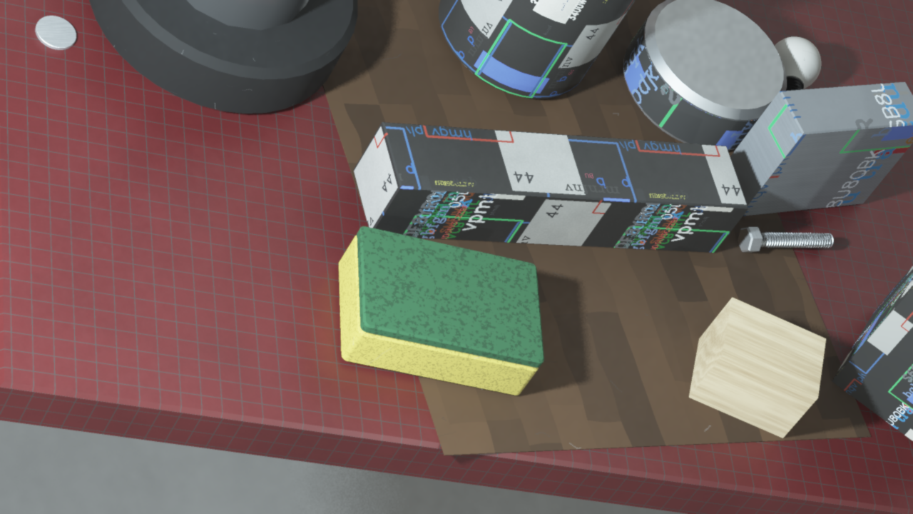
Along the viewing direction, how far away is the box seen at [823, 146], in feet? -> Around 4.9 ft
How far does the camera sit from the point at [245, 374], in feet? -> Around 4.4 ft
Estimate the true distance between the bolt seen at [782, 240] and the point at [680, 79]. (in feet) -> Around 0.3 ft
